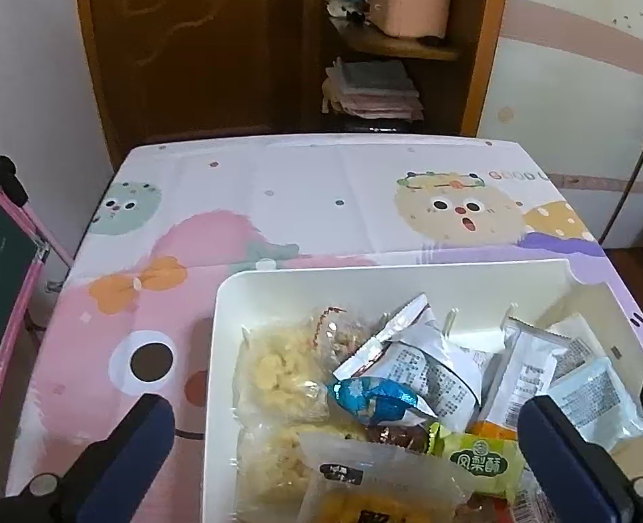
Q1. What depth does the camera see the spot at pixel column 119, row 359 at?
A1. roughly 334 millimeters

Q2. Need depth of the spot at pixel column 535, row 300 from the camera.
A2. roughly 335 millimeters

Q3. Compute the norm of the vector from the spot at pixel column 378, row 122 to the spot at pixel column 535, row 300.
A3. roughly 1033 millimeters

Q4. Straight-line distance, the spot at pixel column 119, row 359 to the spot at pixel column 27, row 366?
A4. roughly 798 millimeters

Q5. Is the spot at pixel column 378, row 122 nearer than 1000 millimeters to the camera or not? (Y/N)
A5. N

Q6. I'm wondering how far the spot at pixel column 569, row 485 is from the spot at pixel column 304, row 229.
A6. roughly 408 millimeters

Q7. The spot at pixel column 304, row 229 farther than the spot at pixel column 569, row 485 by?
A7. roughly 392 millimeters

